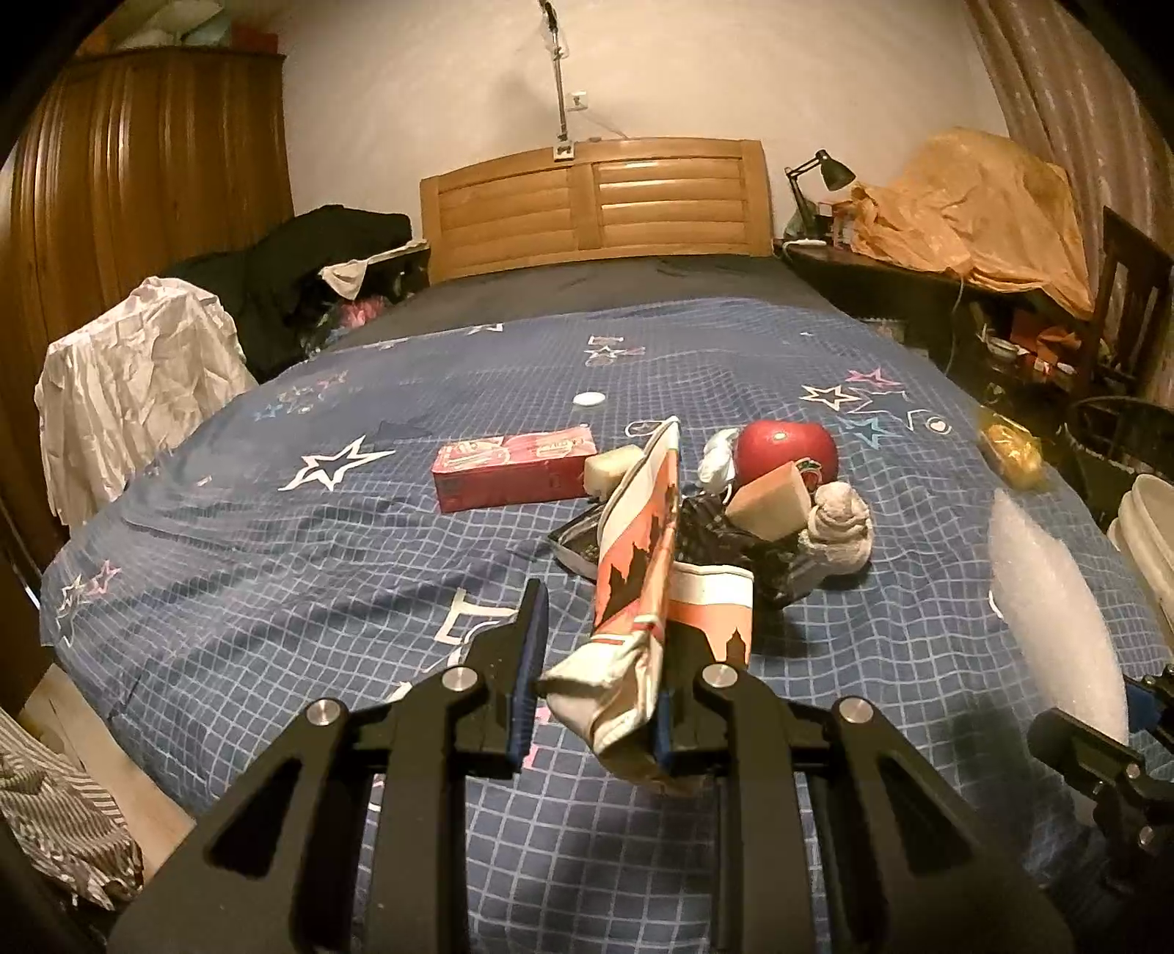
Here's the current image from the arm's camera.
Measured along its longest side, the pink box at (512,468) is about 12.0 centimetres.
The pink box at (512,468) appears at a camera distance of 34.5 centimetres.
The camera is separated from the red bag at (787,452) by 28.7 centimetres.
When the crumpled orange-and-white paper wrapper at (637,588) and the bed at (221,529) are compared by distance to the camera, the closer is the crumpled orange-and-white paper wrapper.
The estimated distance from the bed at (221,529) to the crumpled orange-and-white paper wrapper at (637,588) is 49.5 centimetres.
